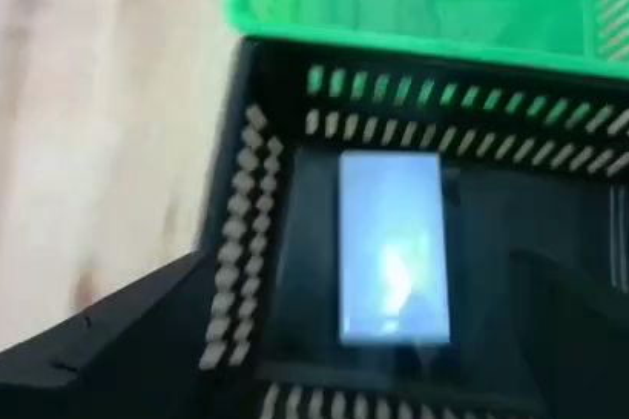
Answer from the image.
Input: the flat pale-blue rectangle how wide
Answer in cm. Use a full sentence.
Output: Measured across, the flat pale-blue rectangle comes to 3.4 centimetres.
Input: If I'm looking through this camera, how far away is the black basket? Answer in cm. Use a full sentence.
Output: Judging by eye, the black basket is 14.0 centimetres from the camera.
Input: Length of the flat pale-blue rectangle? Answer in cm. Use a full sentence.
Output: The overall length of the flat pale-blue rectangle works out to 6.3 centimetres.
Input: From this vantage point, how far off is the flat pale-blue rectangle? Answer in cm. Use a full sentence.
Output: The camera sees the flat pale-blue rectangle at a depth of 16.2 centimetres.
